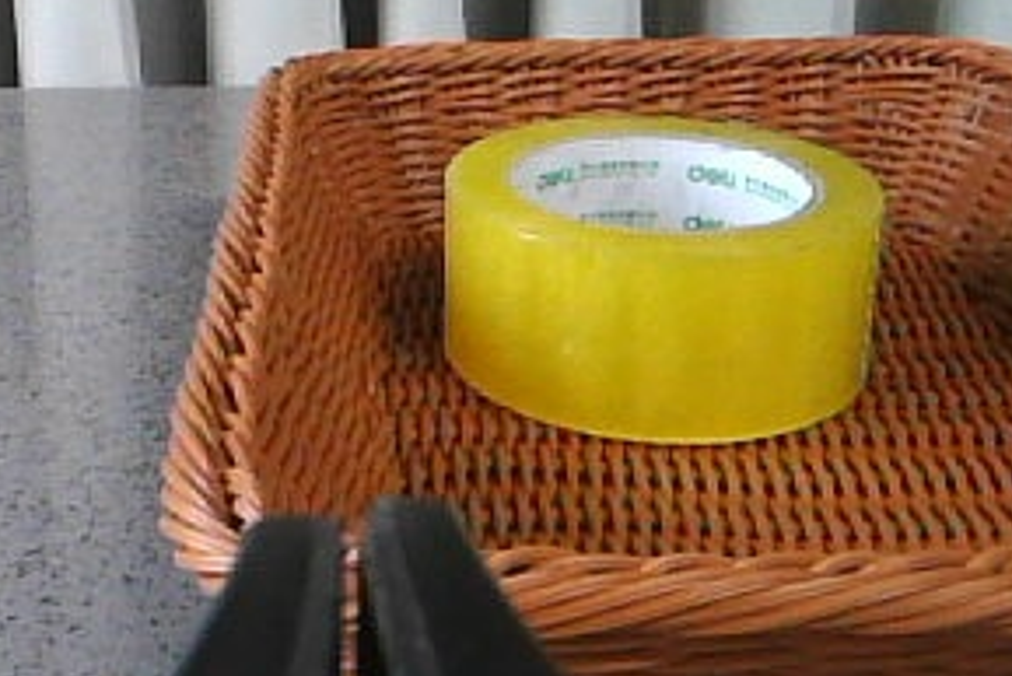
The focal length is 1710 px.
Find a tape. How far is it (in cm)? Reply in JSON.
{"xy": [663, 278], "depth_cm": 39.7}
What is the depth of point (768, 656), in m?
0.26
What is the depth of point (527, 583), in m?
0.26
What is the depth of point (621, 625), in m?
0.26
